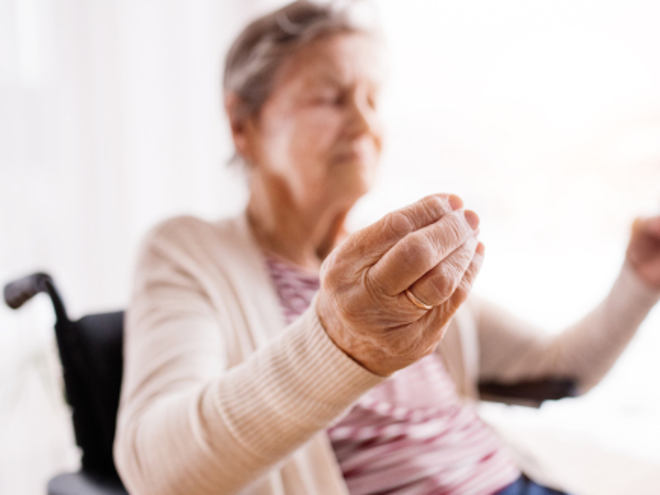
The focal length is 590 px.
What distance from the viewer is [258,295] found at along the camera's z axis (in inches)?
32.6

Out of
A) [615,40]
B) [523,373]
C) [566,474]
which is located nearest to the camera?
[523,373]

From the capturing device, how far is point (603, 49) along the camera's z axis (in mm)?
1734

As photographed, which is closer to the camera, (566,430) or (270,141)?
(270,141)

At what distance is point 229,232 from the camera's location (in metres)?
0.92

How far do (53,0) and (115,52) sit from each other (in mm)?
231

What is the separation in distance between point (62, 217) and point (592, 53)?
1655 mm

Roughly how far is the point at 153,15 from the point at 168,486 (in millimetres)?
1884

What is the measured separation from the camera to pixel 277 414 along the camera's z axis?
53 cm

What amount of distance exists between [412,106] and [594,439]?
148cm

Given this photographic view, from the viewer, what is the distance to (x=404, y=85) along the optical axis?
2104mm

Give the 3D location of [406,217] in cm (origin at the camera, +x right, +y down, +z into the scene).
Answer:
(6, -2, 45)

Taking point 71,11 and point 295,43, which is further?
point 71,11

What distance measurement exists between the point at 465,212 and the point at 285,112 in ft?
1.49

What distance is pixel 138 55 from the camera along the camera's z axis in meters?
2.06

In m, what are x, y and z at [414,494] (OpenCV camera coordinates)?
(0.11, 0.33, 0.77)

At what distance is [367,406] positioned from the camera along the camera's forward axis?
791 millimetres

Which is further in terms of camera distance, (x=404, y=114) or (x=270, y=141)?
(x=404, y=114)

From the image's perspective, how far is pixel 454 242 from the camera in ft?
1.45

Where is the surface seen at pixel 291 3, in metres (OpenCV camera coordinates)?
(-0.06, -0.37, 0.91)

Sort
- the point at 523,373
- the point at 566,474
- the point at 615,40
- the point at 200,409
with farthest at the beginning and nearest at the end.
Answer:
the point at 566,474
the point at 615,40
the point at 523,373
the point at 200,409

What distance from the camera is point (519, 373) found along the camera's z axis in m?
1.06

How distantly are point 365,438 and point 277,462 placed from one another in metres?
0.23
